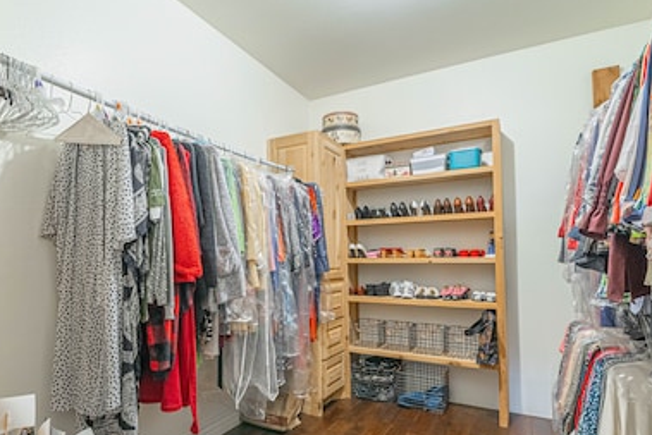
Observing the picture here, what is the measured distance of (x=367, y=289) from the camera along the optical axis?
2.97 metres

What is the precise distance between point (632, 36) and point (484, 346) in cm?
205

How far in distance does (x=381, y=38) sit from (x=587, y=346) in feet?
6.77

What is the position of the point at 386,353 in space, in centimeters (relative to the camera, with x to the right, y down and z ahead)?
(41, 96, 272)

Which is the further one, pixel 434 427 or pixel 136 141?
pixel 434 427

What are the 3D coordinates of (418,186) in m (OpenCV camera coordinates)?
(0.68, -0.21, 3.05)

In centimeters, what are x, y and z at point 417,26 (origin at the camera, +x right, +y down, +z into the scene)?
(53, -112, 250)

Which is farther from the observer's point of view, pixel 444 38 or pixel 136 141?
pixel 444 38

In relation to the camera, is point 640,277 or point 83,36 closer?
point 640,277

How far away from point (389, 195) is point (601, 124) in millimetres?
1686

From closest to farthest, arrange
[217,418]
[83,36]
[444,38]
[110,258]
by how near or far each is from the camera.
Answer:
[110,258]
[83,36]
[217,418]
[444,38]

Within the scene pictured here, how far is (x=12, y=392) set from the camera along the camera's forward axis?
1308 millimetres

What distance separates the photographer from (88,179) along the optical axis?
4.53 feet

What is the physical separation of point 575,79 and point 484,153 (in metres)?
0.69

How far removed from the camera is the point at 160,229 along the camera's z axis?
139 cm

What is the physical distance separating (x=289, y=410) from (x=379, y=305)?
45.4 inches

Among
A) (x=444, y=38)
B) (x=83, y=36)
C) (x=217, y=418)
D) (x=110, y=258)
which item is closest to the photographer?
(x=110, y=258)

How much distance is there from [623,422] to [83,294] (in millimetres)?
1987

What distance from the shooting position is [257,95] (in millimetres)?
2830

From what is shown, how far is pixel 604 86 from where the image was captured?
2.50 m

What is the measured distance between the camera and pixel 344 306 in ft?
9.43

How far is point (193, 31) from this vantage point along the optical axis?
91.1 inches

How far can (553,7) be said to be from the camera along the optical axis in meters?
2.39
